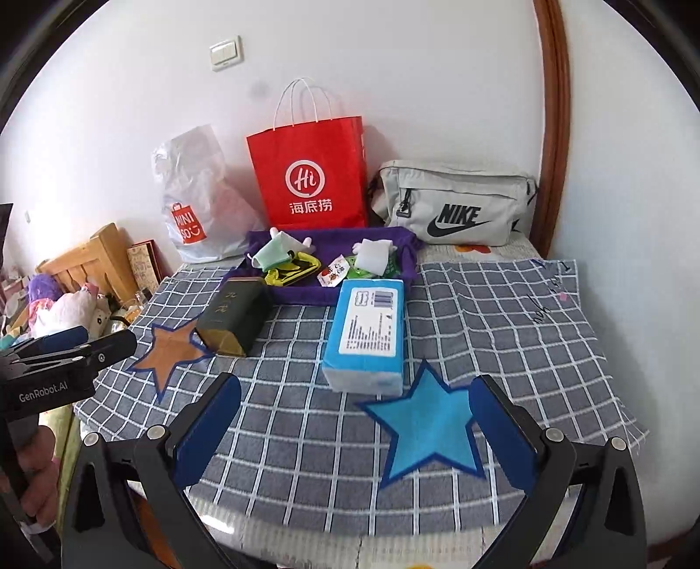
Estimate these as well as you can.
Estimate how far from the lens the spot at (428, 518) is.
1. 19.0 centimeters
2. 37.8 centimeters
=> 1.
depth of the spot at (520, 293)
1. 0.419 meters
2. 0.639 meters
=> 1.
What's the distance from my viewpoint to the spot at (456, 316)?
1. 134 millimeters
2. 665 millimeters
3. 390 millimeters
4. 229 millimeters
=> 3.
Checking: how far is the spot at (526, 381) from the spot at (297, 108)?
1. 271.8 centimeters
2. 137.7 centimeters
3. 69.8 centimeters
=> 3.
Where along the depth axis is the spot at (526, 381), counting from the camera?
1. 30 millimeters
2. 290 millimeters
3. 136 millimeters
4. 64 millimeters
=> 2.
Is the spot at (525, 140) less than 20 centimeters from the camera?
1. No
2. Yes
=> 1.
